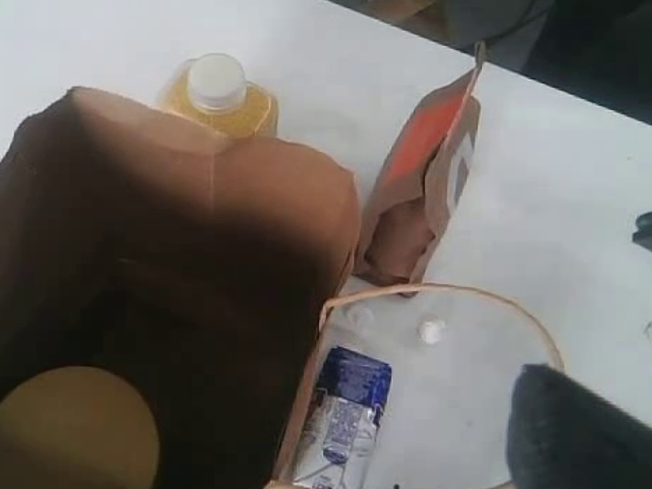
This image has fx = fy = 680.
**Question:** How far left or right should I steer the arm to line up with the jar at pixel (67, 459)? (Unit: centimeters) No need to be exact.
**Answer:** Left by 9 cm.

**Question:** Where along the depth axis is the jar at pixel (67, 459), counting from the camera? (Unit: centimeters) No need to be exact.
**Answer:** 35 cm.

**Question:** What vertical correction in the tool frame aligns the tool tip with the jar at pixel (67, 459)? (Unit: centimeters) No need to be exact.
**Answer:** Down by 16 cm.

